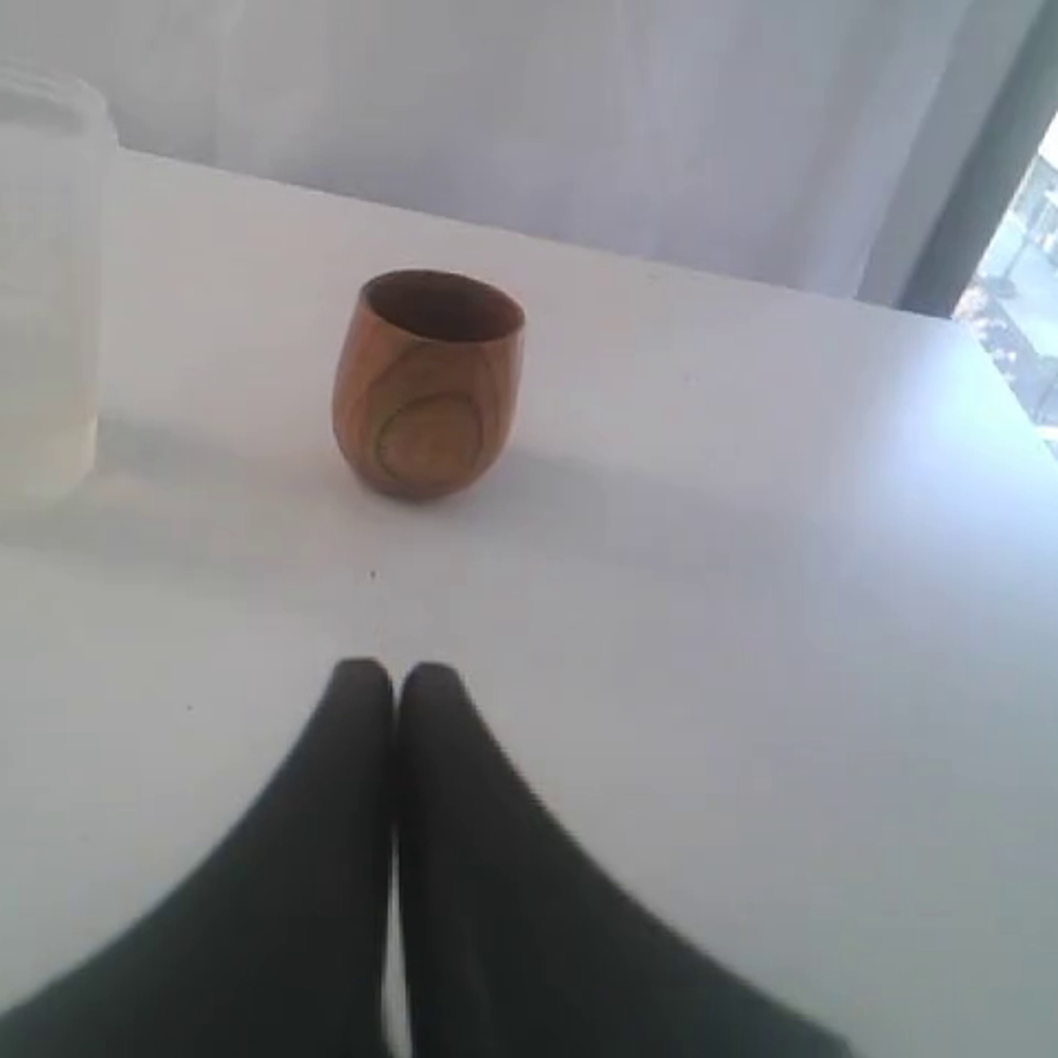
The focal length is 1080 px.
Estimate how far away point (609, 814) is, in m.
0.348
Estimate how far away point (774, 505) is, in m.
0.527
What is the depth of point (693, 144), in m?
0.765
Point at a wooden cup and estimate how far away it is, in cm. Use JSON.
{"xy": [428, 364], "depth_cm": 42.5}
